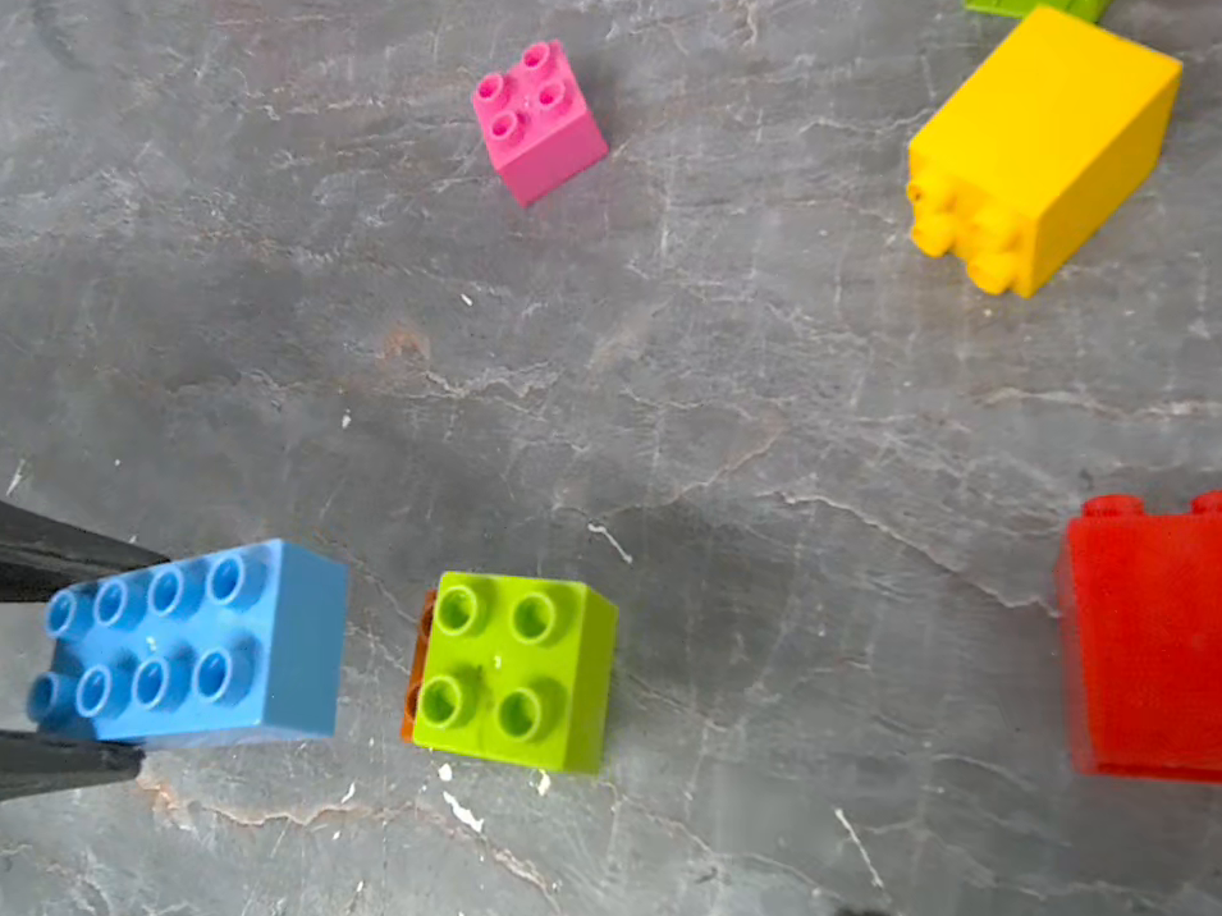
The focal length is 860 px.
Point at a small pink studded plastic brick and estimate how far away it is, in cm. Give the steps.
Position in the image: (535, 111)
Edge pixels: (510, 70), (562, 181)
Apparent size = √((562 - 510)² + (181 - 70)²) = 123 px
Physical size ≈ 3.6 cm
Depth = focal length × physical size / apparent size = 860 × 3.6 / 123 = 25.2 cm
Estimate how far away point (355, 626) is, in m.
0.249
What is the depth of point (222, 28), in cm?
38.5
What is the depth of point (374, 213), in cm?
30.2
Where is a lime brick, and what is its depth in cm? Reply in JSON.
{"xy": [517, 672], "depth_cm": 15.8}
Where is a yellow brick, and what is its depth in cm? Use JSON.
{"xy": [1038, 143], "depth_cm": 17.4}
